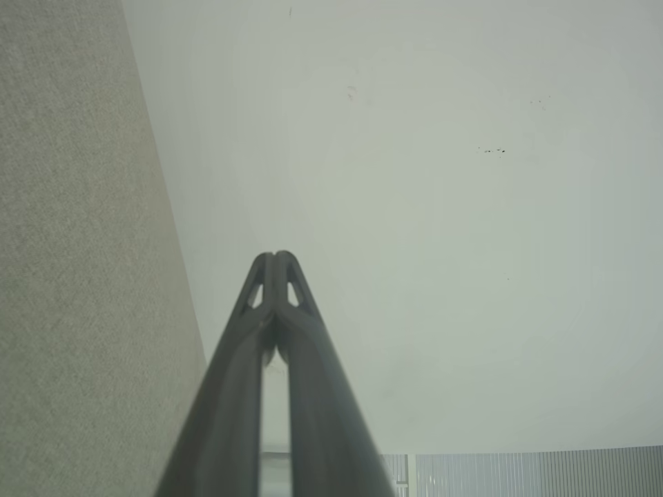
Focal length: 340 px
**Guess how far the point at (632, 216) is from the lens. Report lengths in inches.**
26.9 inches

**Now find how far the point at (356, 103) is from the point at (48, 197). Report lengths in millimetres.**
450 millimetres

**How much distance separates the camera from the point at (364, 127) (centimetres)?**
54.5 centimetres

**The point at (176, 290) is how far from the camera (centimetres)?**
35.2 centimetres

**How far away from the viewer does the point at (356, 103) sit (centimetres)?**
52.2 centimetres

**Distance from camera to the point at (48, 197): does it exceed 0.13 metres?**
yes

